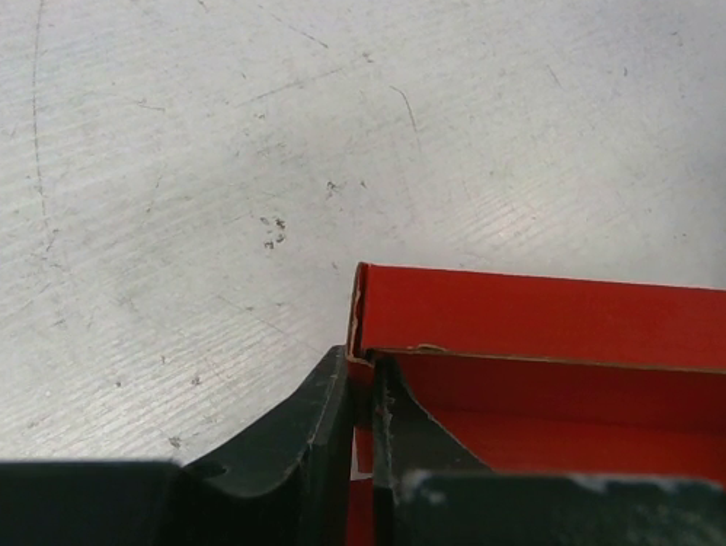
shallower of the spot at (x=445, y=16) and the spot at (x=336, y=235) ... the spot at (x=336, y=235)
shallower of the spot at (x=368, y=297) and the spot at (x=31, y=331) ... the spot at (x=368, y=297)
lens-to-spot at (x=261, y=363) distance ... 19 cm
